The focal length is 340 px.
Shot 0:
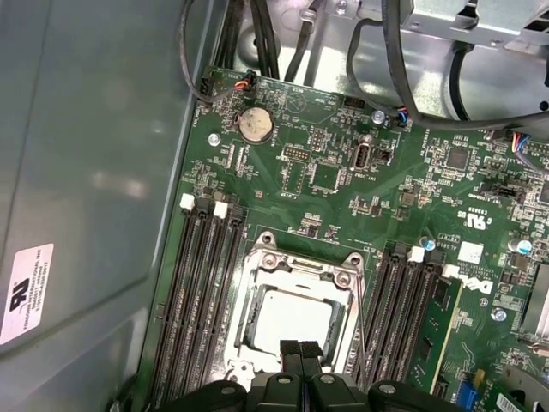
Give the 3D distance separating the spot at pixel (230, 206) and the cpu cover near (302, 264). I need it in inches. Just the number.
2.2
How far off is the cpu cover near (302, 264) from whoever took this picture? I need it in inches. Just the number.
8.1
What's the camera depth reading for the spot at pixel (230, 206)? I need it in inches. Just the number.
8.3
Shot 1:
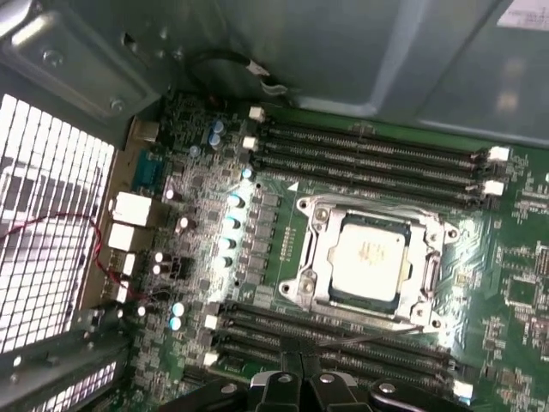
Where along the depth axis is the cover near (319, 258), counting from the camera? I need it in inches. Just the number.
8.4
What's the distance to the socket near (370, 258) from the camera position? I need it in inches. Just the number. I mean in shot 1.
8.2
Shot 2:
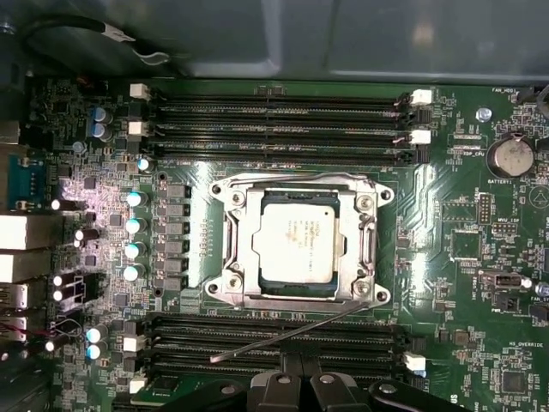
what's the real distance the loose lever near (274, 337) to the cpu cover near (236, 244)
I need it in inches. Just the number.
2.1
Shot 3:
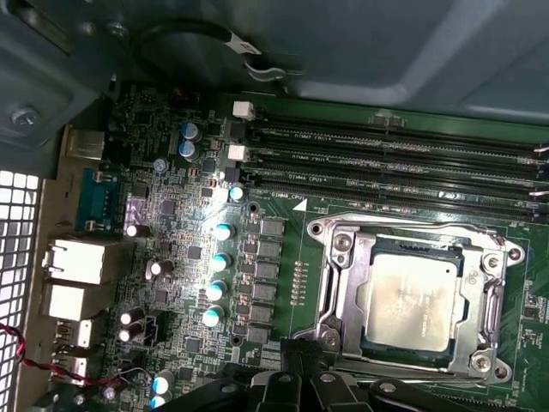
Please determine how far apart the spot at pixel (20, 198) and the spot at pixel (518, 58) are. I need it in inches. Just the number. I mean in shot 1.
8.6
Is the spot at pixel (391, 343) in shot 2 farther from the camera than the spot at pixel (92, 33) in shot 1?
Yes
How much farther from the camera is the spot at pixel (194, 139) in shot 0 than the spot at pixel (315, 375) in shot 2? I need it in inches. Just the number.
3.9
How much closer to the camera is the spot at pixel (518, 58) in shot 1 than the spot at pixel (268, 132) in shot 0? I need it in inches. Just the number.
2.7
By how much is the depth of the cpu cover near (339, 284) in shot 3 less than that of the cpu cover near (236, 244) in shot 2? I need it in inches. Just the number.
1.1
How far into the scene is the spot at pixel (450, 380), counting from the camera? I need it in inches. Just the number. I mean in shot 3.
6.2
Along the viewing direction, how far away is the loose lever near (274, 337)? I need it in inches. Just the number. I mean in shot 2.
7.1
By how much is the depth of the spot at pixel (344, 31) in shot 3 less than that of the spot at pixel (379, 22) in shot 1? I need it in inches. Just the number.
0.9
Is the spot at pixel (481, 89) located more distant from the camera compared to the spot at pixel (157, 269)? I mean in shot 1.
No
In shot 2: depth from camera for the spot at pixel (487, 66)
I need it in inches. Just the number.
6.7
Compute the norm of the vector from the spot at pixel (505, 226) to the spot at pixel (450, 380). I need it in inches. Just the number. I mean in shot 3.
3.1
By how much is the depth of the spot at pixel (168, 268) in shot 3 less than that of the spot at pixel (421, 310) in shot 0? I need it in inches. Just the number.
1.4
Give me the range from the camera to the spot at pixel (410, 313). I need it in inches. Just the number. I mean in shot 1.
8.0
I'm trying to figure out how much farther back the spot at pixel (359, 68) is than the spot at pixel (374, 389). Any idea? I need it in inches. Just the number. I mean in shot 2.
2.9
